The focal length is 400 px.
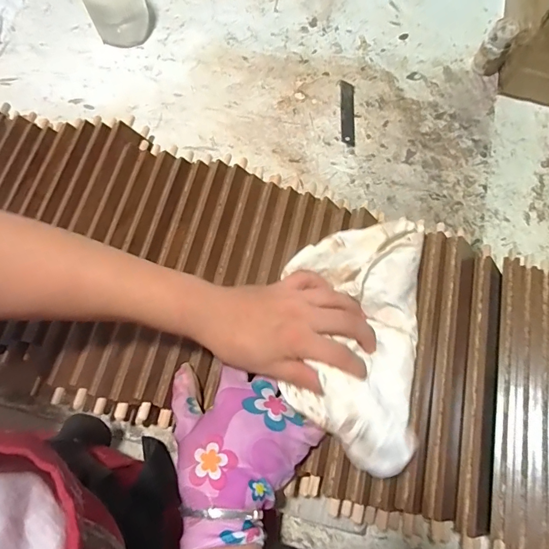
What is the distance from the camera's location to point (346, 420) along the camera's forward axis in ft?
0.969

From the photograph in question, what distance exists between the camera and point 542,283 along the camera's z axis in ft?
1.335

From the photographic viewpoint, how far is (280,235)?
0.411 meters

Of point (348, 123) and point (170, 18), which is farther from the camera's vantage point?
point (170, 18)

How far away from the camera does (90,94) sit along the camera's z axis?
52.9 cm

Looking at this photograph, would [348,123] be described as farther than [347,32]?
No

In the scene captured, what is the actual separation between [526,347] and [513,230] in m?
0.161

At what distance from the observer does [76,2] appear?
58.5 centimetres

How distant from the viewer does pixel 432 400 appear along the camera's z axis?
360 millimetres

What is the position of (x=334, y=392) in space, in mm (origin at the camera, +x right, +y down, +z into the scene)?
(46, 92, 307)

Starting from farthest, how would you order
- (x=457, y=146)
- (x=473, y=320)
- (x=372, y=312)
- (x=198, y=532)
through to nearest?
(x=457, y=146), (x=473, y=320), (x=372, y=312), (x=198, y=532)

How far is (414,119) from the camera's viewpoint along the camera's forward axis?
1.669ft

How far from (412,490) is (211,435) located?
0.584 ft

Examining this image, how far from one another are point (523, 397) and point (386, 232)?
205 mm

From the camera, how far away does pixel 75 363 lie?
37.1 cm

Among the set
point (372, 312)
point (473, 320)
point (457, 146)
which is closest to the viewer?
point (372, 312)

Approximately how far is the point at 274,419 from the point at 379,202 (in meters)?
0.281

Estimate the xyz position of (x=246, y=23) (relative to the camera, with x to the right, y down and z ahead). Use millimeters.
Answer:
(-40, -357, 563)

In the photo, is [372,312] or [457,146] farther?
[457,146]

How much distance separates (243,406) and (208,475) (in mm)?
57

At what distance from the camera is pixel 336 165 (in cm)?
48.7

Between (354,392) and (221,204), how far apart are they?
0.232 meters

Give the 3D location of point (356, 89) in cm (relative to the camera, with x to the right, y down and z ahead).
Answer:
(10.9, -24.6, 52.4)
